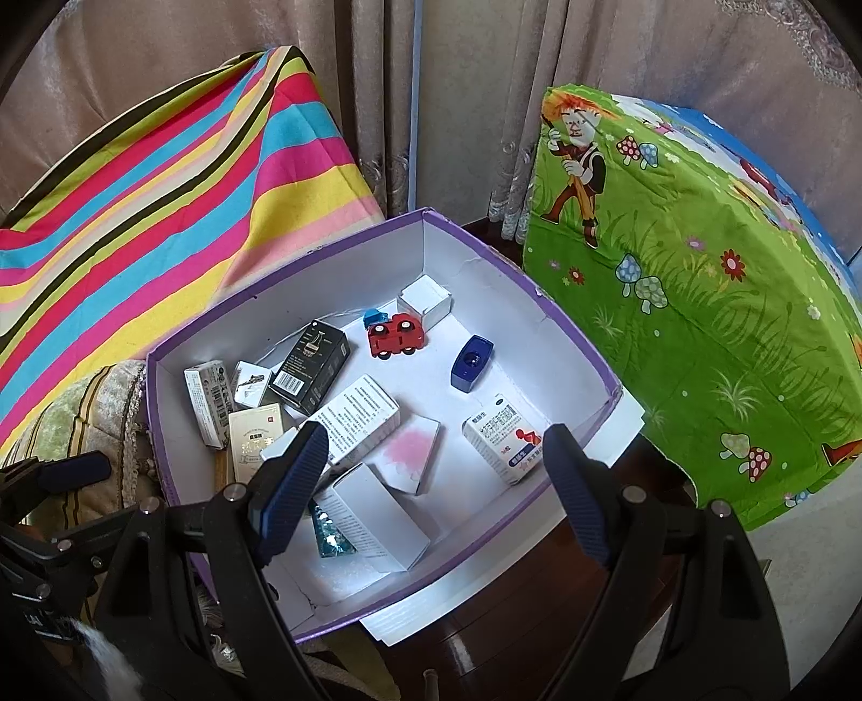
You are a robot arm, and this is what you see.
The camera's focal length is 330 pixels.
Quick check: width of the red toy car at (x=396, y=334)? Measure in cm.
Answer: 4
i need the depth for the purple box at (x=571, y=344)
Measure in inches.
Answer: 9
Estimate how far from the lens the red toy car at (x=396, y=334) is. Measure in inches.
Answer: 12
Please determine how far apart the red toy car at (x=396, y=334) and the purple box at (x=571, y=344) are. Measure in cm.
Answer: 16
